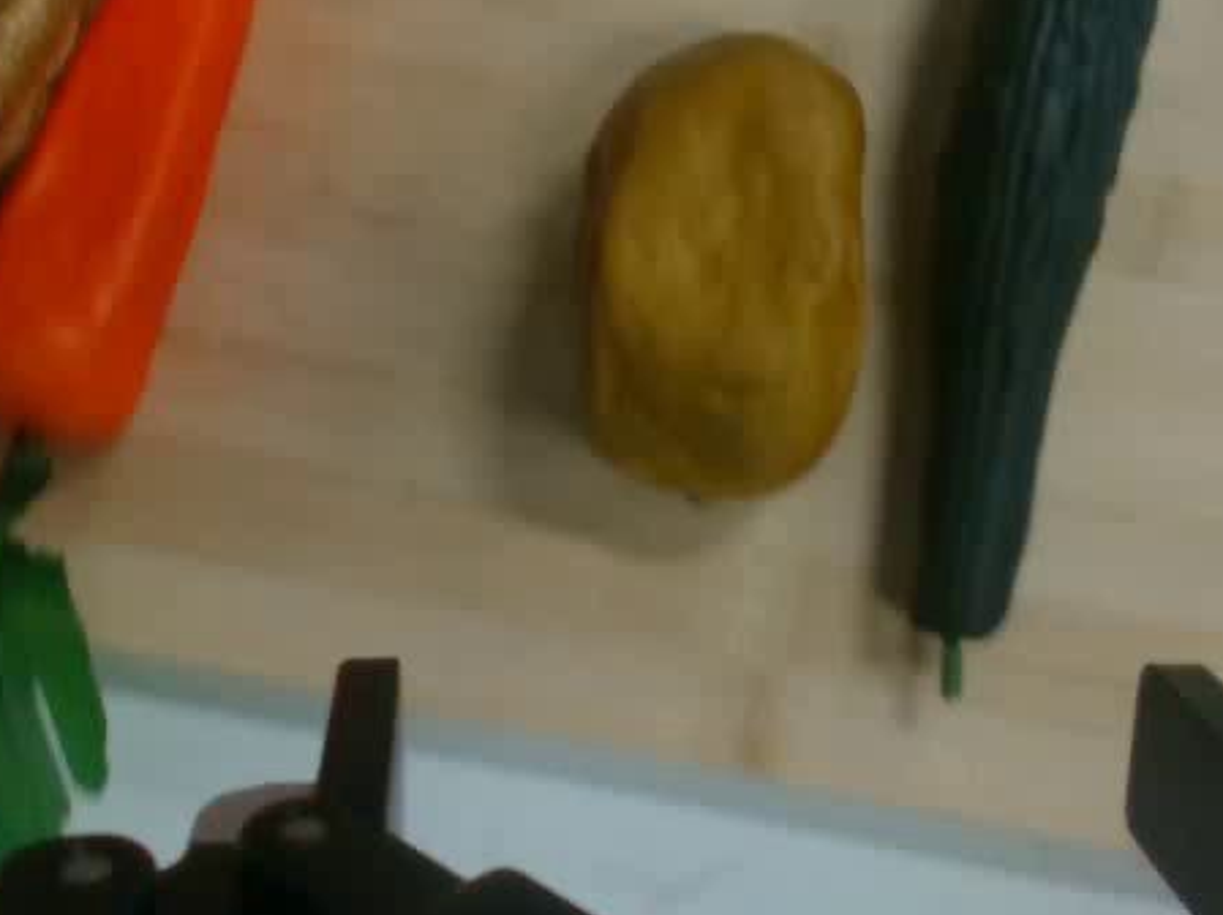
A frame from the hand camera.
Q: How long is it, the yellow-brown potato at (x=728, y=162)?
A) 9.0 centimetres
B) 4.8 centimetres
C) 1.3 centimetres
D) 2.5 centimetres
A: A
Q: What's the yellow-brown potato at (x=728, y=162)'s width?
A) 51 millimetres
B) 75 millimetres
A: A
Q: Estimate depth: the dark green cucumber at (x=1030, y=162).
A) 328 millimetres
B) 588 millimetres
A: A
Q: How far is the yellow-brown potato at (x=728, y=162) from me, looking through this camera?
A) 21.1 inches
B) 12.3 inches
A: B
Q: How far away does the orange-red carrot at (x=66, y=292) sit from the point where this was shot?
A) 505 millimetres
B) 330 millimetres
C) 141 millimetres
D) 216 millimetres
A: B
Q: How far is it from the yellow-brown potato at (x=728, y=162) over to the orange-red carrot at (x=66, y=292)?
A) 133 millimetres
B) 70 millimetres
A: A
